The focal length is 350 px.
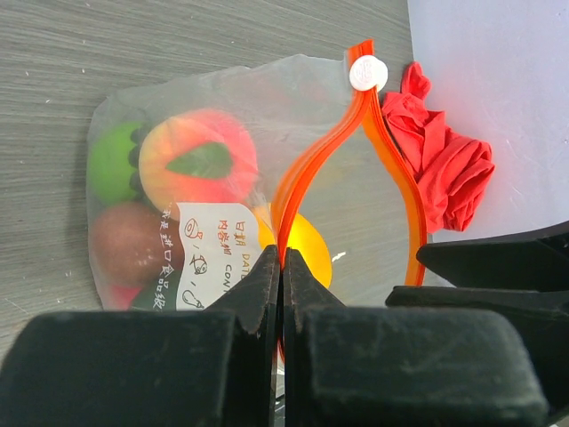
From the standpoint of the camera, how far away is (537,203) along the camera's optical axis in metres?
0.61

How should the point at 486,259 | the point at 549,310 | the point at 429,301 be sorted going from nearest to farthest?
1. the point at 549,310
2. the point at 429,301
3. the point at 486,259

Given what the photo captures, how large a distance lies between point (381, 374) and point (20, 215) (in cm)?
33.1

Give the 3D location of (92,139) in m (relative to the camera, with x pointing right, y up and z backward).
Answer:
(-0.174, 0.068, -0.311)

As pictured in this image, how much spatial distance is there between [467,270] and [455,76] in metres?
0.60

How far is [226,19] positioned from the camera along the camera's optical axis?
1.352 ft

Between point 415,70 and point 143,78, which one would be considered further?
point 415,70

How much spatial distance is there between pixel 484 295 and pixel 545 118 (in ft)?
1.94

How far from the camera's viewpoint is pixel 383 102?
595 millimetres

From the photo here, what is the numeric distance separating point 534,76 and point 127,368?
757 millimetres

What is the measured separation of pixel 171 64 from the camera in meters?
0.36

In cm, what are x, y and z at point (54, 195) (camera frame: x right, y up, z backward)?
(-19.5, 1.7, -29.3)

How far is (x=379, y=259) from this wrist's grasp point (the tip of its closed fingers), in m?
0.46

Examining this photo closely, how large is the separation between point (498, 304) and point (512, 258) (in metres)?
0.07

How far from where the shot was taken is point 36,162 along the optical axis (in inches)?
11.24

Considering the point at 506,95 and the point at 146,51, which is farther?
the point at 506,95

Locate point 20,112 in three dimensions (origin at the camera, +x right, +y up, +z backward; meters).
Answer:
(-0.216, 0.083, -0.281)

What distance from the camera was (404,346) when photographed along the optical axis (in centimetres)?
3.3

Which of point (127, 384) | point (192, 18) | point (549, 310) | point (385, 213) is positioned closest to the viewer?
point (127, 384)

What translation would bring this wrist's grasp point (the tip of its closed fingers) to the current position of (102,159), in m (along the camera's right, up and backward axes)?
(-0.159, 0.066, -0.156)

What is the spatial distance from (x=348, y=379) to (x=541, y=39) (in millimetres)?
759

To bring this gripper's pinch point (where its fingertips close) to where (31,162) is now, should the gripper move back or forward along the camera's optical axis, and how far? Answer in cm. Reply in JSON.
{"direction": "forward", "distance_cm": 13.4}

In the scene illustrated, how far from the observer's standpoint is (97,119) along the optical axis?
1.032ft

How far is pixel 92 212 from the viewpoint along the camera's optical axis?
293 mm

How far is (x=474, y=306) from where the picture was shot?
157 millimetres

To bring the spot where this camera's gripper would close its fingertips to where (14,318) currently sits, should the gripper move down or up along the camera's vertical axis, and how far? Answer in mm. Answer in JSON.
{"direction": "down", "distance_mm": 64}

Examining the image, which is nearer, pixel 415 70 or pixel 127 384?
pixel 127 384
